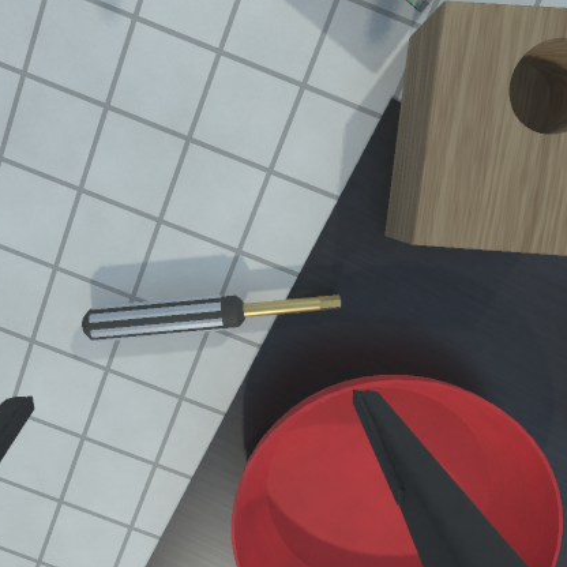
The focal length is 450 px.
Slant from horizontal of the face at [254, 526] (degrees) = 57°
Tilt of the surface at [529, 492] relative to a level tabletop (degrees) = 64°
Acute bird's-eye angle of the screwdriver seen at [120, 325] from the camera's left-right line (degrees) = 5°
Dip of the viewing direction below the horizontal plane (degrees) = 79°
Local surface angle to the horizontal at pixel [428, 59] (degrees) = 90°
